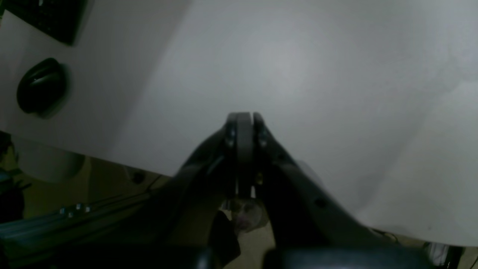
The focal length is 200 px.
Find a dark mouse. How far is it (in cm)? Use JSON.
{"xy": [42, 86], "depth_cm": 30.4}
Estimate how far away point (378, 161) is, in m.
0.158
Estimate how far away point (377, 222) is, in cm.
15.7
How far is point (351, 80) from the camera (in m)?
0.169
